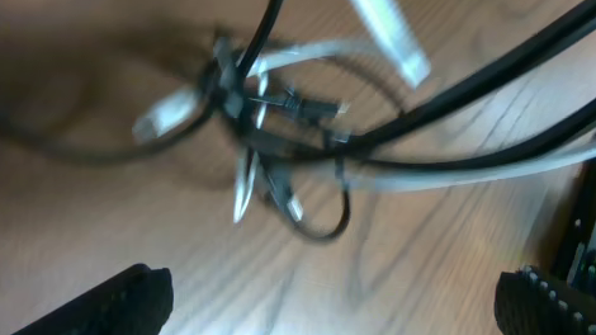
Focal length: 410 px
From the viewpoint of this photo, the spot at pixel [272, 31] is 25.3 centimetres away.
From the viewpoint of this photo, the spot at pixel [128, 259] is 20.0 centimetres away.
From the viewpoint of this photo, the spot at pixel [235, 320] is 22.1 centimetres away.
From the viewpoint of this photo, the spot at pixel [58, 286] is 18.6 centimetres away.
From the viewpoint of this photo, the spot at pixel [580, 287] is 33.6 centimetres away.
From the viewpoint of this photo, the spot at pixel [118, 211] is 20.1 centimetres away.
